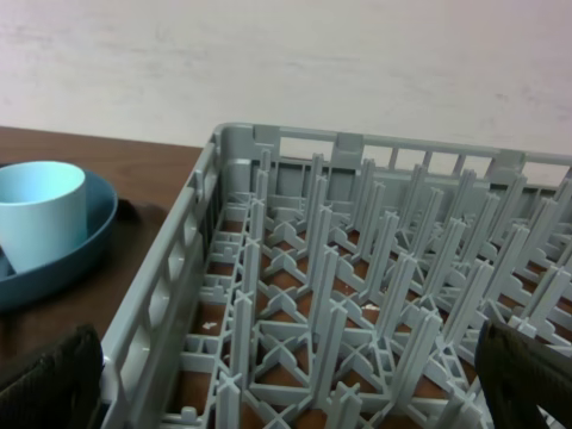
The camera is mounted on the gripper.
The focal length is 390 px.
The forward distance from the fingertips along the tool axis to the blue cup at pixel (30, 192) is 23 cm.
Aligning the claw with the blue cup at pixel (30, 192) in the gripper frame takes 22 cm to the left and 5 cm down.
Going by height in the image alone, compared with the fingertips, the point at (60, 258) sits higher.
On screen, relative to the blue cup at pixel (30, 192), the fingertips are lower.
